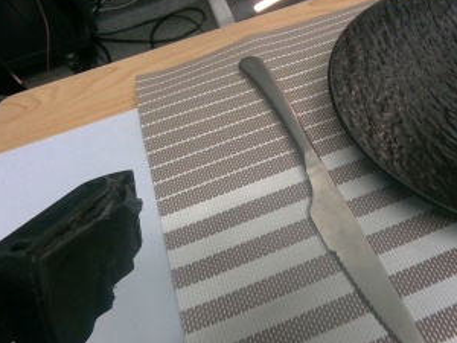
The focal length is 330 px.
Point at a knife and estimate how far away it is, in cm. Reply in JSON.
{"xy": [331, 214], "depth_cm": 18.2}
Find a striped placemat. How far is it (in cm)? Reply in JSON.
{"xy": [268, 299], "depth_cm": 16.2}
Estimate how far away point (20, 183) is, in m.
0.22
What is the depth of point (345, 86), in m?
0.21
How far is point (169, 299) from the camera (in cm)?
16.8
